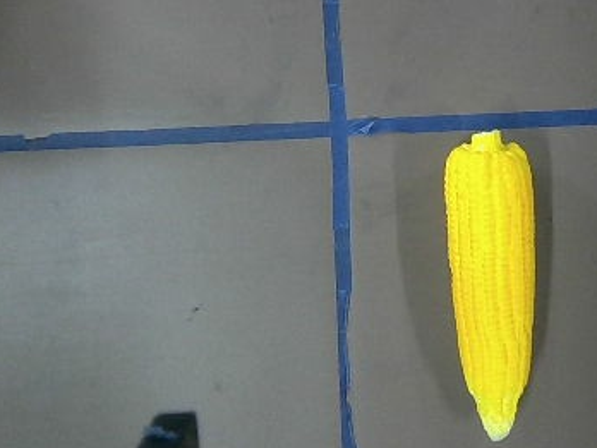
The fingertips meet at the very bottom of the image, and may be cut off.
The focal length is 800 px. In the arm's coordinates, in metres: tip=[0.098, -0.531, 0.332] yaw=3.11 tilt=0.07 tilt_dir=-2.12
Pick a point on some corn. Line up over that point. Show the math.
Corn: pixel (489, 193)
Where the gripper would land: (384, 209)
Offset right in the image ≈ 0.058 m
Offset up in the image ≈ 0.014 m
Image right, in the arm's axes = (cos(yaw), sin(yaw)) = (cos(3.11), sin(3.11)) = (-1.000, 0.032)
Image up, in the arm's axes = (-sin(yaw), cos(yaw)) = (-0.032, -1.000)
Move = offset right * image right + offset up * image up = 0.058 * (-1.000, 0.032) + 0.014 * (-0.032, -1.000) = (-0.058, -0.012) m
New position = tip + move = (0.098, -0.531) + (-0.058, -0.012) = (0.040, -0.543) m
Length of the move = sqrt((-0.058)^2 + (-0.012)^2) = 0.059 m
Already lined up (within 0.02 m)? 0.059 >= 0.02, so no
